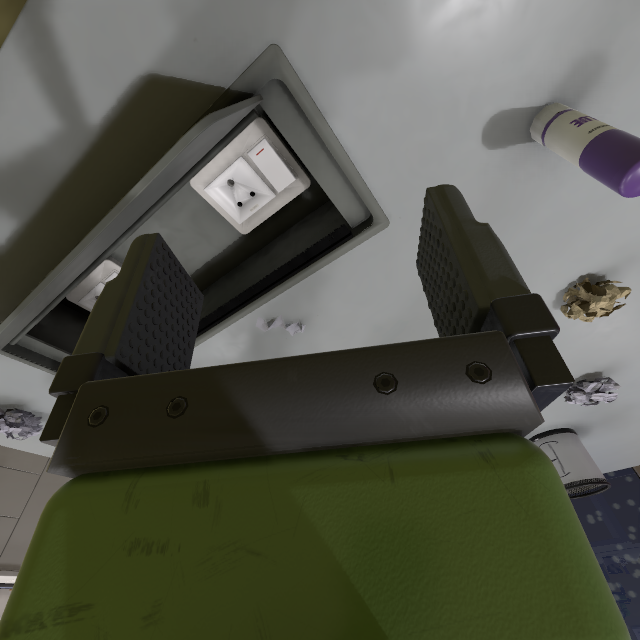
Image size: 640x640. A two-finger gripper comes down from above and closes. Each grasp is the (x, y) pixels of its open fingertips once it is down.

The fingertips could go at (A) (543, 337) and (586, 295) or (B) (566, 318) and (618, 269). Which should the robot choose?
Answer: B

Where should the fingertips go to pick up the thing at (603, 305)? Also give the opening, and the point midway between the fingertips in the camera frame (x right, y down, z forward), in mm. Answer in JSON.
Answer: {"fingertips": [[558, 319], [622, 266]], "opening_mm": 81, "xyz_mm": [296, -27, 356]}

